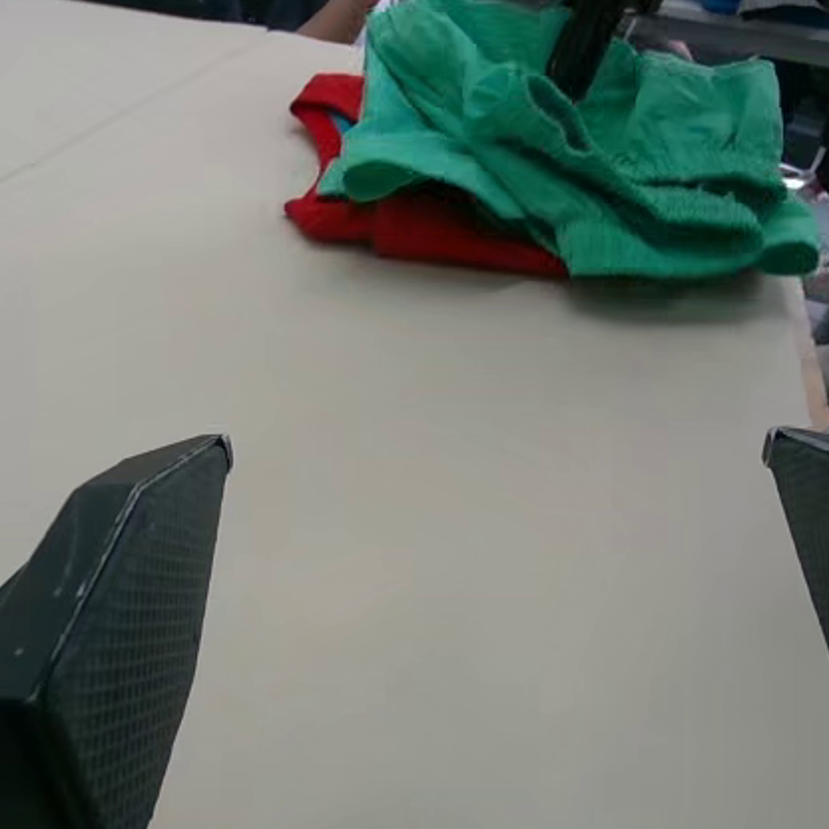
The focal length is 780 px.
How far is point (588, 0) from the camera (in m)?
0.412
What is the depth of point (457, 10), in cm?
42.9
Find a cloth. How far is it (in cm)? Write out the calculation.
Position in the image: (648, 180)
Edge pixels: (366, 89), (800, 203)
Apparent span = sqrt((800 - 366)^2 + (203 - 89)^2) = 449 px
True span: about 23.4 cm
Distance from the camera = focal length * true span / apparent span = 780 * 23.4 / 449 = 40.7 cm
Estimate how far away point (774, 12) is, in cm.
93.3
